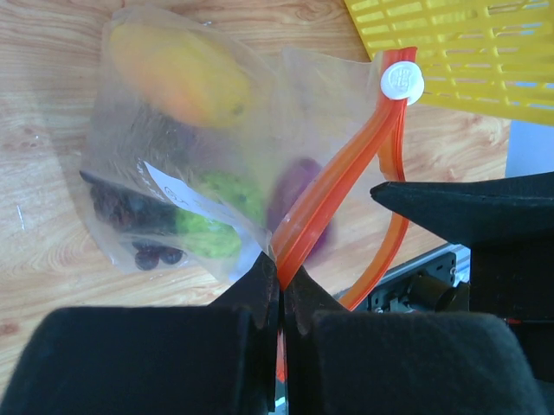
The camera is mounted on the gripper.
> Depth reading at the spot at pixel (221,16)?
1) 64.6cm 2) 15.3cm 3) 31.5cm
3
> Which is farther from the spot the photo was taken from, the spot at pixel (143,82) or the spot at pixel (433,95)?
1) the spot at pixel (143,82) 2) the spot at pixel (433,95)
2
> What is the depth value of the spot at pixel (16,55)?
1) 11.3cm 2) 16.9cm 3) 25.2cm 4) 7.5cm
3
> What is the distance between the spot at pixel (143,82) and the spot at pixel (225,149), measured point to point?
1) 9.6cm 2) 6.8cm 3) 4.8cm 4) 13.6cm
1
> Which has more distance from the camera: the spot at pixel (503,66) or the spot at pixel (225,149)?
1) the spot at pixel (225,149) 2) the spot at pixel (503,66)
1
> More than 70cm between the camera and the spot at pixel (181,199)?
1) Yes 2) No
2
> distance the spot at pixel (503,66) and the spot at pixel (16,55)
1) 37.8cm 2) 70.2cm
1
